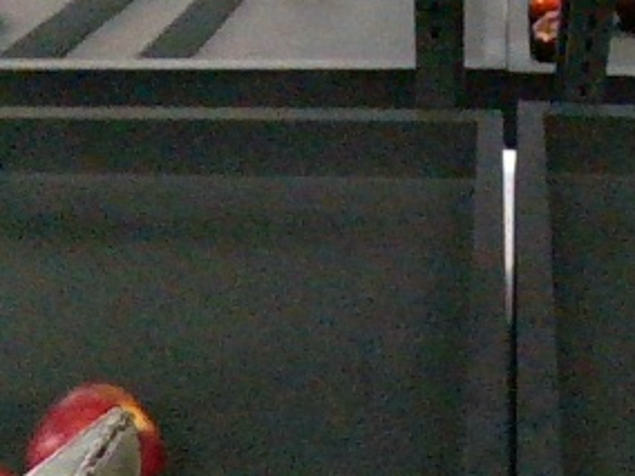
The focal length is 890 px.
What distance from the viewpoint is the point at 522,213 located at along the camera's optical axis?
2.495ft

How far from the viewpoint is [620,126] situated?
86.9 cm

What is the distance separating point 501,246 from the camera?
2.372 ft

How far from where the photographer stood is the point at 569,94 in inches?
35.26

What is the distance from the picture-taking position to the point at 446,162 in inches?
37.11

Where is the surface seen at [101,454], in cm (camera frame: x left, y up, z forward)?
(2.2, -2.2, 9.4)

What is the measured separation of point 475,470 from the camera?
1.691 feet

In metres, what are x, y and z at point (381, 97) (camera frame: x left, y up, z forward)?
(-0.071, 0.153, 0.972)

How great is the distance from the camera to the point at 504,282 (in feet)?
2.216

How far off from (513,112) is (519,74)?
45 millimetres

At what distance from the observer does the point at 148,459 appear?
61.0cm

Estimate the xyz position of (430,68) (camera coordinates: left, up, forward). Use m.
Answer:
(-0.115, 0.172, 0.895)

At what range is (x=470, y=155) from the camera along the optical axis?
0.933m
